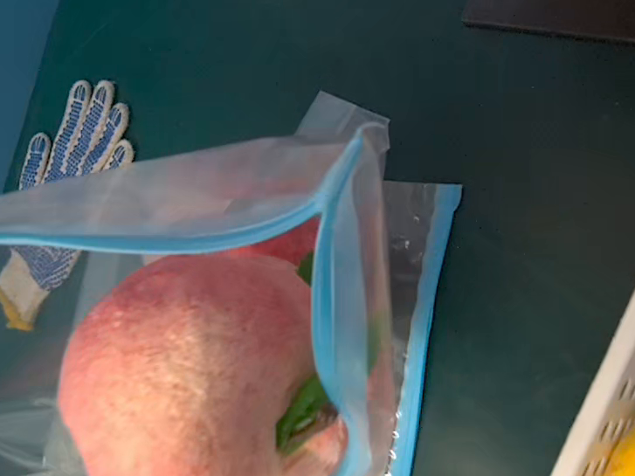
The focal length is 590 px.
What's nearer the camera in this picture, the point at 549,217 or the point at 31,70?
point at 549,217
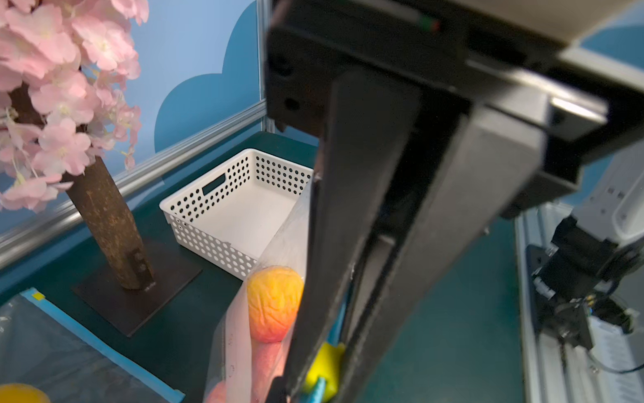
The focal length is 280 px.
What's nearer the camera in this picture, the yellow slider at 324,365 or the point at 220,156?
yellow slider at 324,365
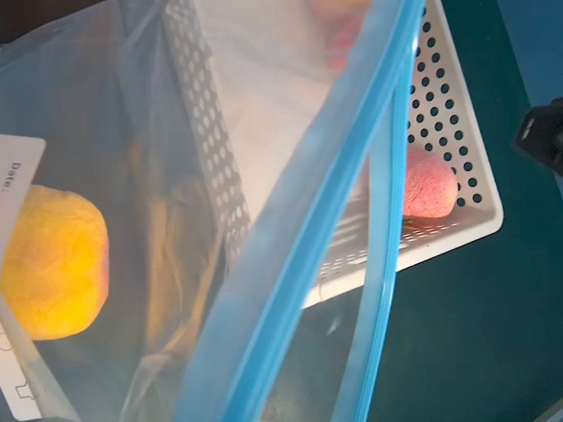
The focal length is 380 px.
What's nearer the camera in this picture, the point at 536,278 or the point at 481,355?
point at 481,355
